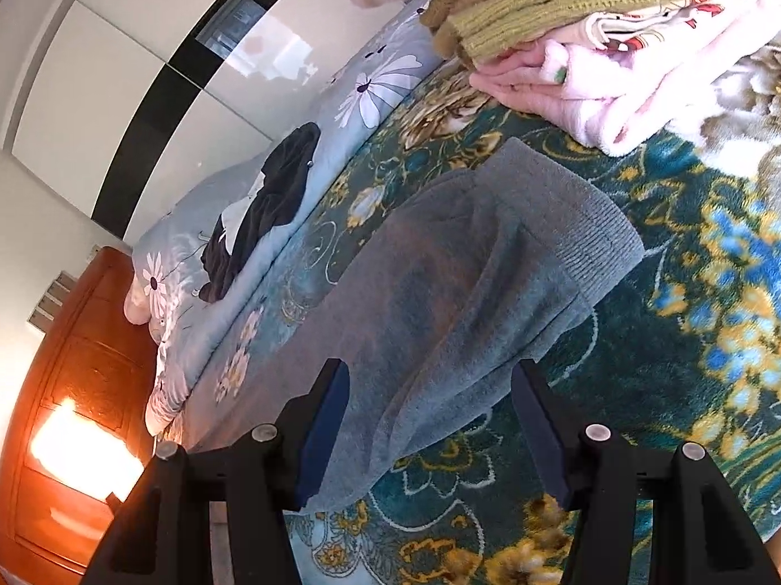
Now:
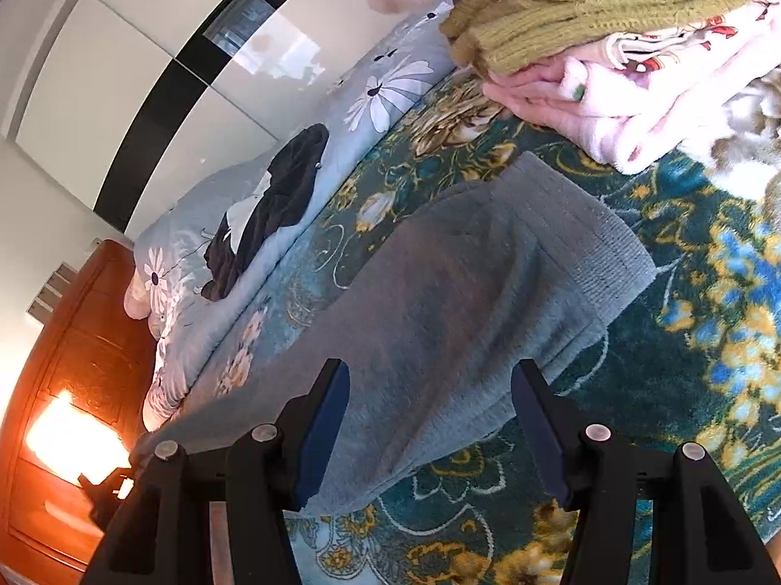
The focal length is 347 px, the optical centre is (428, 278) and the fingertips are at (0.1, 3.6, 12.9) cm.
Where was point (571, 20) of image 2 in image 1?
[549, 2]
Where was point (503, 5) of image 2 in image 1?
out of view
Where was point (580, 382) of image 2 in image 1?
[569, 370]
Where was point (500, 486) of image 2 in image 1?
[489, 480]
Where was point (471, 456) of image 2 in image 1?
[460, 449]
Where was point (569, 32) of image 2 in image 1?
[547, 14]
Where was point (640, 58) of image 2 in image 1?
[622, 37]
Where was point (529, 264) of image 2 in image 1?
[511, 243]
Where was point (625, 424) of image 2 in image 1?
[616, 414]
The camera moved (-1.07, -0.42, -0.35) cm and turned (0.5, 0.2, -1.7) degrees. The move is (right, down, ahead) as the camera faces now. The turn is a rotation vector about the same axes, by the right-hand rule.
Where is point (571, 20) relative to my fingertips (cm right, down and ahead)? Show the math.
Same point in image 1: (549, 2)
Lens distortion: too large to triangulate
Depth by eye ≈ 15.4 cm
Right of the camera ≈ 8.7 cm
Down from the camera ≈ -15.7 cm
Offset = (right, down, depth) - fingertips = (8.7, -15.7, 15.4) - (0.1, 3.6, 12.9) = (8.6, -19.3, 2.5) cm
Between the fingers? no
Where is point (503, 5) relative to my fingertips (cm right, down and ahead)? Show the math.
Same point in image 1: out of view, so can't triangulate
Depth by eye ≈ 16.4 cm
Right of the camera ≈ 4.7 cm
Down from the camera ≈ -17.2 cm
Offset = (right, down, depth) - fingertips = (4.7, -17.2, 16.4) - (0.1, 3.6, 12.9) = (4.6, -20.8, 3.5) cm
Between the fingers? no
